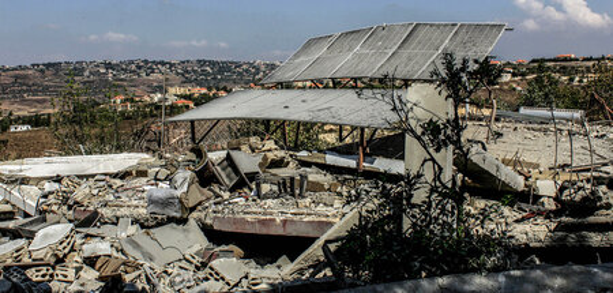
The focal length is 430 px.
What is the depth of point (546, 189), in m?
6.064
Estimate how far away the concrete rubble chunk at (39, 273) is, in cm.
588.3
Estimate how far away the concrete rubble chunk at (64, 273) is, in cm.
597.3
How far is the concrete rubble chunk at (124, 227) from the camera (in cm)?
710.7
